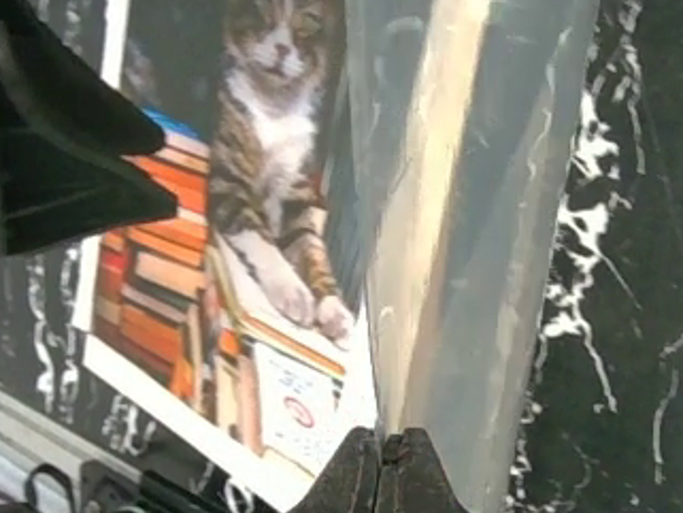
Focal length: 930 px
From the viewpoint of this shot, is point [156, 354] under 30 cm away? No
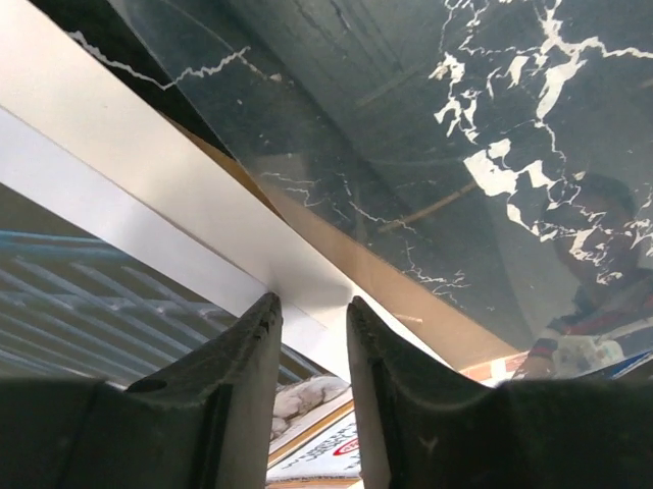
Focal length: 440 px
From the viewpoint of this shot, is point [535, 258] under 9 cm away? No
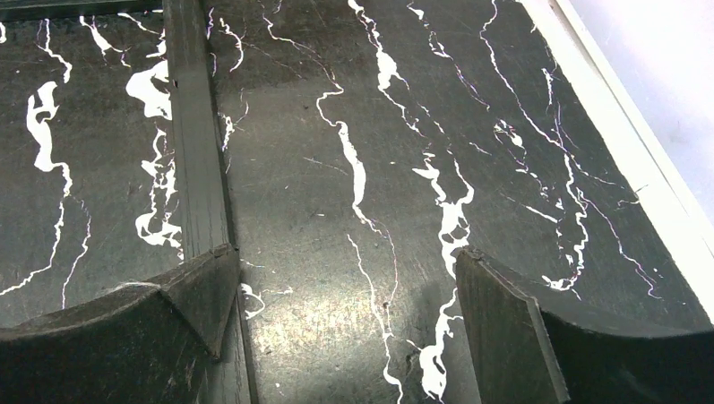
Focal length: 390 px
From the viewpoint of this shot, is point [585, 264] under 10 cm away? No
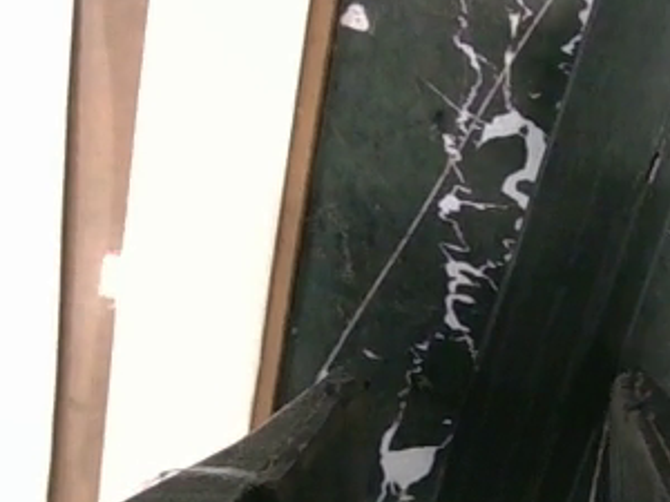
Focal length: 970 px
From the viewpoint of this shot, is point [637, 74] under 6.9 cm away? No
